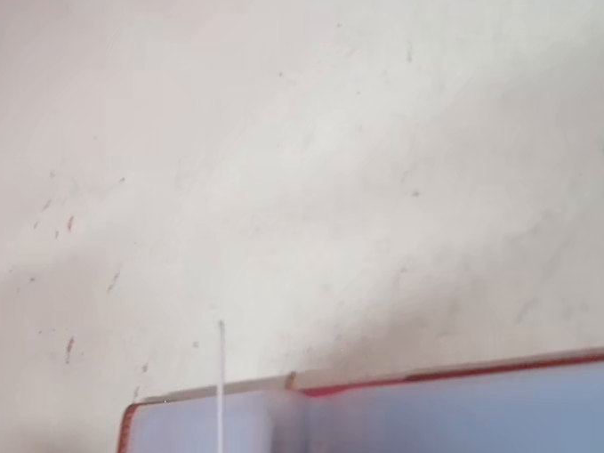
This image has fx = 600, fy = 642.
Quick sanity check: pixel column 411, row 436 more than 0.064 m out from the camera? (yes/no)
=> Yes.
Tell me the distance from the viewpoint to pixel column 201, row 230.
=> ~20.5 cm.
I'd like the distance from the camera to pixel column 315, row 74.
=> ~19.8 cm.
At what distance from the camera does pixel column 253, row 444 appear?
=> ~13.8 cm.
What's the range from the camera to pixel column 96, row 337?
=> ~22.4 cm.
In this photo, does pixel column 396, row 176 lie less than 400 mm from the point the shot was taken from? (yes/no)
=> Yes.
